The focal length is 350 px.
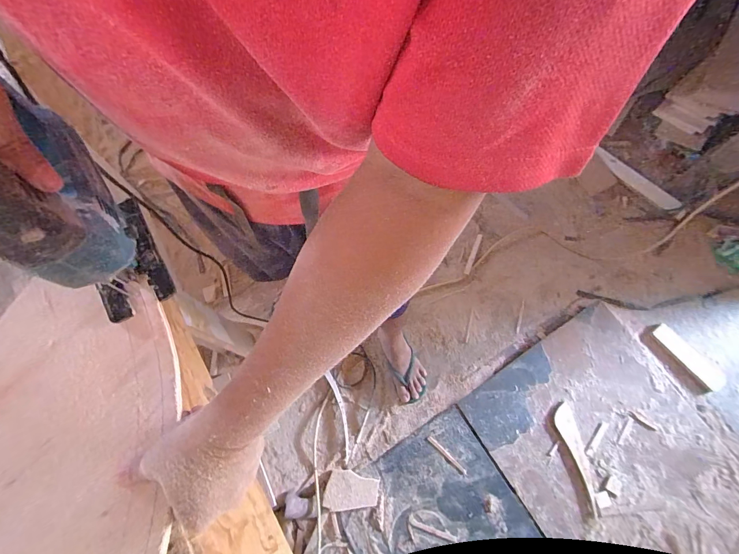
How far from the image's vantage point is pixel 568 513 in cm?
95.4

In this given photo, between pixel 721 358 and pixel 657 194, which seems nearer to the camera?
pixel 721 358

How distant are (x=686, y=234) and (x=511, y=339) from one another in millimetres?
735

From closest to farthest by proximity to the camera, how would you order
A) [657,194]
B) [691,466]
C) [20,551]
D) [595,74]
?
[595,74], [20,551], [691,466], [657,194]

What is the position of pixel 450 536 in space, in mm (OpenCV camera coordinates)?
(220, 705, 963)

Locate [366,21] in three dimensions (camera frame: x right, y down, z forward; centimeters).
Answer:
(-0.1, -10.6, 14.7)

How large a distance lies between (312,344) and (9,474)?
12.68 inches

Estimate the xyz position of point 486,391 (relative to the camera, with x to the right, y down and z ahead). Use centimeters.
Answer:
(35.8, 35.0, 108.1)

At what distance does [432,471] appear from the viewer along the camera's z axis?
1013mm

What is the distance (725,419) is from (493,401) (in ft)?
2.15

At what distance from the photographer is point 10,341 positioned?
1.191 ft

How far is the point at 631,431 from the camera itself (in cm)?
103.0

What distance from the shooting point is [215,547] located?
0.35 meters

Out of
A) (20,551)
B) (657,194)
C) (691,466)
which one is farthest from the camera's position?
(657,194)

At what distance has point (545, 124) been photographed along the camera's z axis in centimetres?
16.7

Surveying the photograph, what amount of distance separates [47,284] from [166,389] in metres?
0.18

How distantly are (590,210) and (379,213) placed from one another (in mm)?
1413

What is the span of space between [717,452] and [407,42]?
1414 millimetres

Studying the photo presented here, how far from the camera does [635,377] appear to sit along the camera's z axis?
3.528 feet

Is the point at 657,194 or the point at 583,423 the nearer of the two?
the point at 583,423

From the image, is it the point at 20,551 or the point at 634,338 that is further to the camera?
the point at 634,338

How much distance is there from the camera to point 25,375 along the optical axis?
35.1 centimetres

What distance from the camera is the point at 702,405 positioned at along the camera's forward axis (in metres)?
1.04
